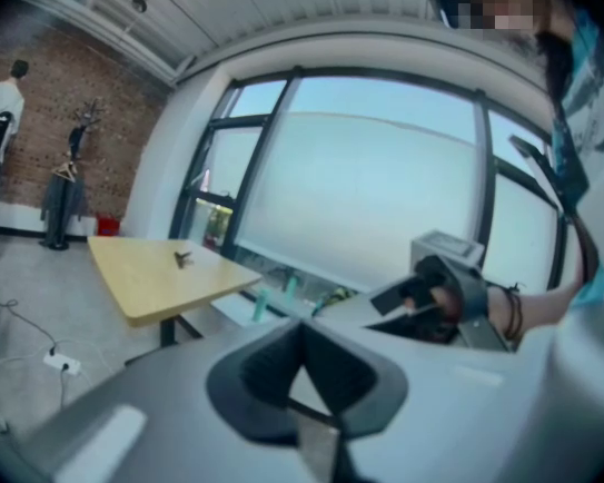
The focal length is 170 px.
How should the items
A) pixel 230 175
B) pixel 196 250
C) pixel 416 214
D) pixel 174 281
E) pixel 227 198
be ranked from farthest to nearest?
pixel 230 175 > pixel 227 198 > pixel 416 214 > pixel 196 250 > pixel 174 281

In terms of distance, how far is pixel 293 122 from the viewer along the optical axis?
133.7cm

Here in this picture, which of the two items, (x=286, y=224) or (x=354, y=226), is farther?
(x=286, y=224)

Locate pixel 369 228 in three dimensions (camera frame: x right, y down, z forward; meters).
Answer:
(0.466, -0.086, 1.103)

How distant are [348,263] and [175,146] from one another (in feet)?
6.894

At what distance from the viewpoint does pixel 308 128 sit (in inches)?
50.56

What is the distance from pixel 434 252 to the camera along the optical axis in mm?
130

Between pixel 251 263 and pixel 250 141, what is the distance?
4.071 ft

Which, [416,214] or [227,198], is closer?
[416,214]

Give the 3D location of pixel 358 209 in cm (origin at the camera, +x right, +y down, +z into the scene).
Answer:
(39.9, -22.2, 113.1)

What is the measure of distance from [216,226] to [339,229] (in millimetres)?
1367

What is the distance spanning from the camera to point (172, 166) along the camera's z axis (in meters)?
1.480

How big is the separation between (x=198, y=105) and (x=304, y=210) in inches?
71.57

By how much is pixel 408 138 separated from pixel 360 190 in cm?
58.3

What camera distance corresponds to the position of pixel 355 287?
1.114 meters

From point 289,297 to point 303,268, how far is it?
0.320m

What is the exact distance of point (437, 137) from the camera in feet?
3.129

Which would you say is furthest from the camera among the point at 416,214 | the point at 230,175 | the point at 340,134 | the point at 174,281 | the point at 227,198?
the point at 230,175

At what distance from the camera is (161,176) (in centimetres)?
143.1

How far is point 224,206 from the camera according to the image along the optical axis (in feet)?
4.823

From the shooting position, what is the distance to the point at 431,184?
0.977 m

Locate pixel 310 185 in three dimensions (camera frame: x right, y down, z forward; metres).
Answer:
(0.070, -0.436, 1.256)

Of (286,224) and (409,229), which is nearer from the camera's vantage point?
(409,229)
